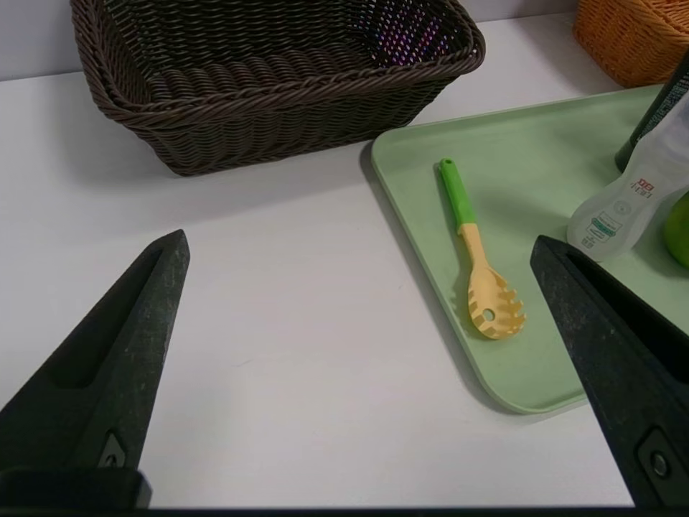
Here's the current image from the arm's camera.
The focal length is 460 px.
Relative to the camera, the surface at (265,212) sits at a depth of 38.0 centimetres.
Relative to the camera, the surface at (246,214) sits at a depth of 37.6 centimetres.
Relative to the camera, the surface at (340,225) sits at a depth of 38.1 centimetres.
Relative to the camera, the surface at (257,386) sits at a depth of 30.2 centimetres.
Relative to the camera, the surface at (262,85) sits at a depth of 44.4 centimetres.
